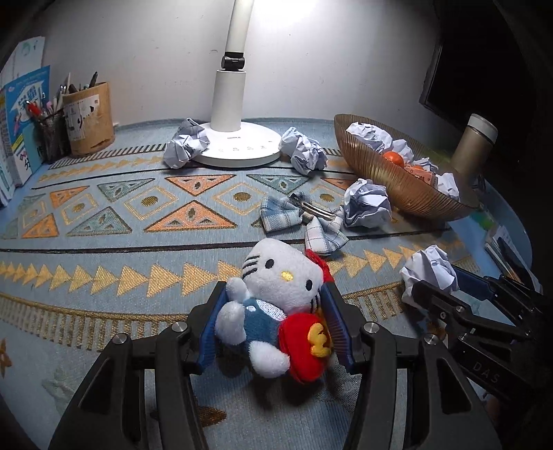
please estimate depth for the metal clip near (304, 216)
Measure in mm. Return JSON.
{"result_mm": 200}
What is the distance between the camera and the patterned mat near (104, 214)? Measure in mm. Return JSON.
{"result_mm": 168}
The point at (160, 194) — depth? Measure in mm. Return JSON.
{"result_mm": 203}
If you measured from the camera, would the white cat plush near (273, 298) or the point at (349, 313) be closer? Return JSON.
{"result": "point at (349, 313)"}
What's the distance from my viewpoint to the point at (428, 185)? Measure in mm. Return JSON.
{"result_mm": 168}
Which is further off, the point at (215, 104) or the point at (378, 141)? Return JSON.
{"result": "point at (215, 104)"}
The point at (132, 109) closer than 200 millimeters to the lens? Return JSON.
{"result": false}
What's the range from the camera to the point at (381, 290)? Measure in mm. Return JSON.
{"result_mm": 162}
